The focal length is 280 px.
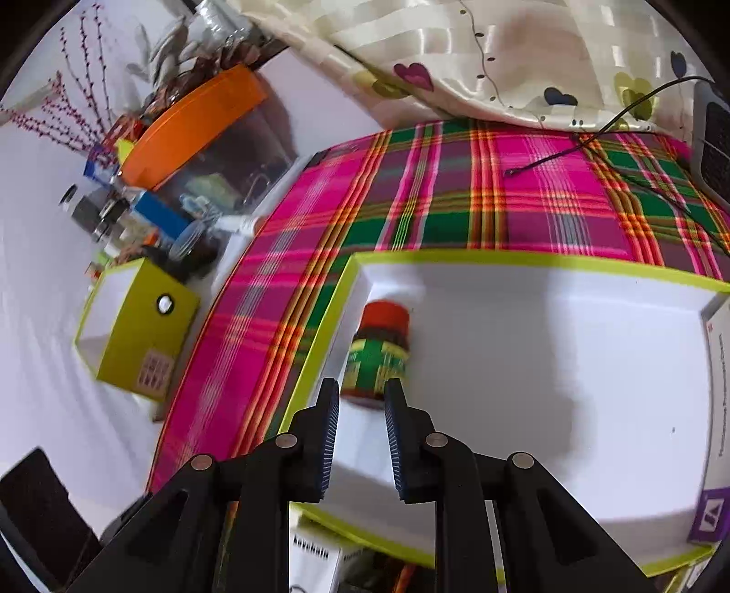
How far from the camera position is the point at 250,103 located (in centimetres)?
30.4

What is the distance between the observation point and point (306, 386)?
0.490 ft

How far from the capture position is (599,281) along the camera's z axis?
11.4 cm

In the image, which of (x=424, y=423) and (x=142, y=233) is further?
(x=142, y=233)

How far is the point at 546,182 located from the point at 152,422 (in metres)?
0.495

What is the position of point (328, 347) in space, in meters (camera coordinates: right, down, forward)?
(-0.020, 0.019, 0.161)

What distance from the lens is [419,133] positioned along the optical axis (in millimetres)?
317

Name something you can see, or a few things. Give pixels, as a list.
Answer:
- black cable (588, 141)

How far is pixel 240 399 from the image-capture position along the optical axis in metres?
0.206

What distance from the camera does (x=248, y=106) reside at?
0.989 feet

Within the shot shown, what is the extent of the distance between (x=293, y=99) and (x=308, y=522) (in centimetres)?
52.3

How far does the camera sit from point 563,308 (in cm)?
13.2

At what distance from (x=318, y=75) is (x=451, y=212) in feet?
1.051

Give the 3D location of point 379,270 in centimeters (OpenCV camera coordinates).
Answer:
(1.1, -2.8, 18.1)

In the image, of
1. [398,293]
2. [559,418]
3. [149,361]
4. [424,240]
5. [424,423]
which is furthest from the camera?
[149,361]

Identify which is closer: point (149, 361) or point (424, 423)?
point (424, 423)

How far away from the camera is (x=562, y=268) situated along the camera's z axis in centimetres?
12.2

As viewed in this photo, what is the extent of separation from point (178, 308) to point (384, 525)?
30.3 cm
